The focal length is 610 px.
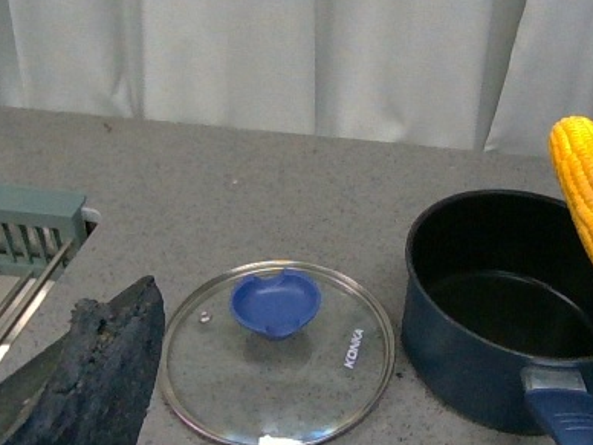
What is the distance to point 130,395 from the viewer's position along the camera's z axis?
0.296ft

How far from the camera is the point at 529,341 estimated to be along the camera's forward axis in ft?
1.499

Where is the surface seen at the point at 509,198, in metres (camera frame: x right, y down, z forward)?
(0.169, -0.019, 0.468)

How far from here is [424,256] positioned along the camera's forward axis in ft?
1.518

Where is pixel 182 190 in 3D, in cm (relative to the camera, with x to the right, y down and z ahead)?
(-11.4, -3.3, 63.2)

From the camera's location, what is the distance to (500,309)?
482 mm

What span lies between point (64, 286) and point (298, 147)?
11.56 inches

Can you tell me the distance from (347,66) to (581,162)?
14.42 inches

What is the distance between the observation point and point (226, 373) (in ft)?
1.455

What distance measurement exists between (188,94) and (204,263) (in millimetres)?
260

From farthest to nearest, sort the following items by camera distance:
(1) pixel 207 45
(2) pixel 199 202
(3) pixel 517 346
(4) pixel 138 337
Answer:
(1) pixel 207 45
(2) pixel 199 202
(3) pixel 517 346
(4) pixel 138 337

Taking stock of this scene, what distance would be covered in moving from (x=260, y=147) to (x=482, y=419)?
0.401 meters

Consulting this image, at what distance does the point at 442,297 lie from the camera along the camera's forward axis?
0.492 meters

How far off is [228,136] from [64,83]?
205mm

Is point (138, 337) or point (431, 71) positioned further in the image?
point (431, 71)

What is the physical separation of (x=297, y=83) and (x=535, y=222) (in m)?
0.322

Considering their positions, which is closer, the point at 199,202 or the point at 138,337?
the point at 138,337

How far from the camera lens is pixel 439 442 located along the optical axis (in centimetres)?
39.8

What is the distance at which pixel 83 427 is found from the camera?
79 mm

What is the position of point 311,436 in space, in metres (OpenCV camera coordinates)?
(0.010, 0.138, 0.402)

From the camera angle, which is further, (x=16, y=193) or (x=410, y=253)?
(x=16, y=193)

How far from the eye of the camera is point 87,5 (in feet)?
2.202

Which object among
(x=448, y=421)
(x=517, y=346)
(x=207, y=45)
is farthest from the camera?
(x=207, y=45)
